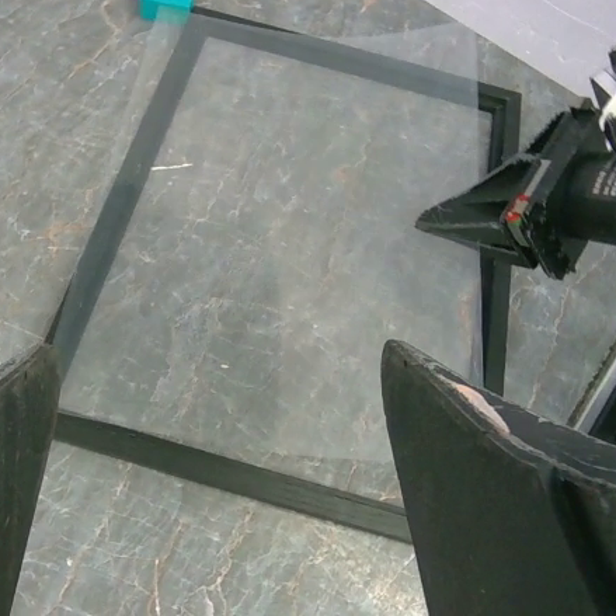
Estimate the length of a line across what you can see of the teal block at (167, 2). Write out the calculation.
Actual size ≈ 5.2 cm
Opposite edges: (141, 2), (192, 2)
Size in the image = 192 − 141 = 51 px
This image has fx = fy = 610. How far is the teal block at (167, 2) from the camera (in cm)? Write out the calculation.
Depth = focal length × actual size ÷ size in the image = 610 × 5.2 ÷ 51 = 62.2 cm
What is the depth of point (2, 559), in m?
0.109
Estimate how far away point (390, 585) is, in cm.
40.2
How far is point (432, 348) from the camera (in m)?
0.479
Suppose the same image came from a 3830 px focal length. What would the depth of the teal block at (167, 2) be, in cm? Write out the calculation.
Depth = focal length × actual size ÷ size in the image = 3830 × 5.2 ÷ 51 = 390.5 cm
